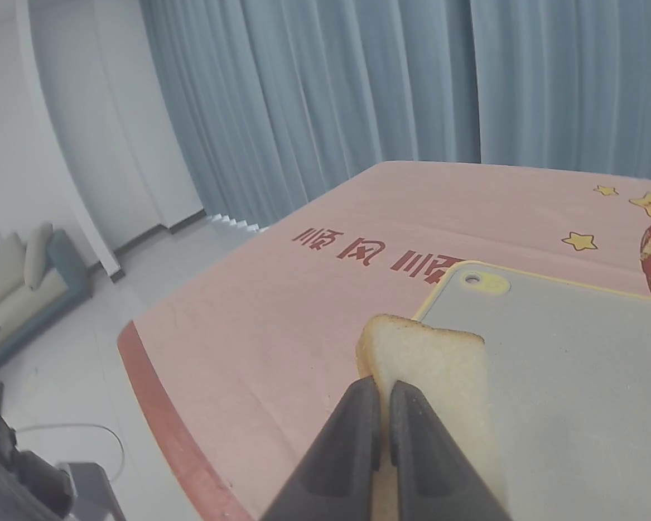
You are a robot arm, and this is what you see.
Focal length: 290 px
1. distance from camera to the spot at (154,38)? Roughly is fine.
Approximately 218 centimeters
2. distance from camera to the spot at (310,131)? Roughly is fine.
Approximately 142 centimeters
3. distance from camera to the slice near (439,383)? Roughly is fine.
Approximately 9 centimeters
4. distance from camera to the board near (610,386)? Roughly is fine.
Approximately 11 centimeters
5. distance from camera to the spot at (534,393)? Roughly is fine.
Approximately 14 centimeters
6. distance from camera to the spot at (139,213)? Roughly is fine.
Approximately 303 centimeters
